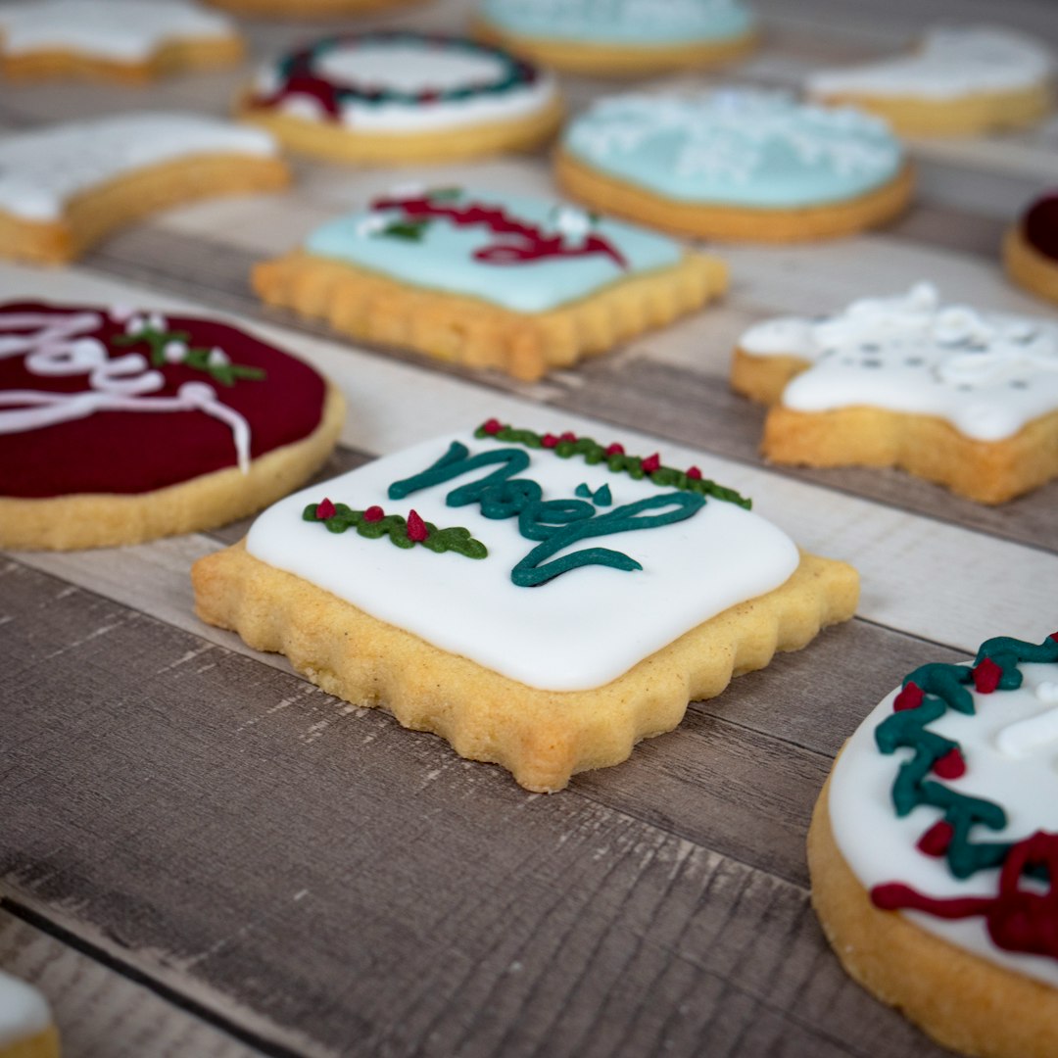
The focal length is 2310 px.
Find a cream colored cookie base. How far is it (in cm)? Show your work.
Pixel: (499, 699)
Edges: (197, 609), (842, 620)
Apparent size = sqrt((842 - 197)^2 + (620 - 609)^2) = 645 px
Physical size ≈ 7.7 cm
Depth = focal length * physical size / apparent size = 2310 * 7.7 / 645 = 27.6 cm
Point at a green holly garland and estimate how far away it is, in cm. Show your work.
Pixel: (613, 459)
Edges: (480, 425), (751, 502)
Apparent size = sqrt((751 - 480)^2 + (502 - 425)^2) = 282 px
Physical size ≈ 3.7 cm
Depth = focal length * physical size / apparent size = 2310 * 3.7 / 282 = 30.3 cm
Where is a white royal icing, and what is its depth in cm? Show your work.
Pixel: (543, 613)
Edges: (247, 542), (784, 580)
Apparent size = sqrt((784 - 247)^2 + (580 - 542)^2) = 538 px
Physical size ≈ 6.5 cm
Depth = focal length * physical size / apparent size = 2310 * 6.5 / 538 = 27.9 cm
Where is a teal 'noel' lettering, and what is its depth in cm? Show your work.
Pixel: (547, 514)
Edges: (395, 483), (687, 517)
Apparent size = sqrt((687 - 395)^2 + (517 - 483)^2) = 294 px
Physical size ≈ 3.7 cm
Depth = focal length * physical size / apparent size = 2310 * 3.7 / 294 = 29.1 cm
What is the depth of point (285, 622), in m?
0.284
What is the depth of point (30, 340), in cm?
35.0
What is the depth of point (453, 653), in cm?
27.1
